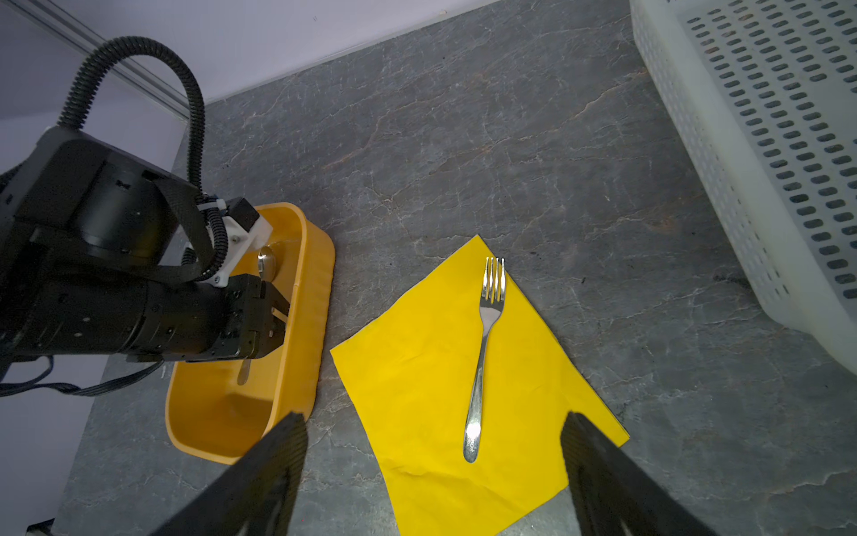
Moving sideways, through which edge could the white perforated basket at (x=765, y=139) leave the frame after the shorter trip: right or left?
right

To set a sponge in the same half of the image as the part of the white perforated basket at (x=765, y=139), should the robot put it in the left or right half?
right

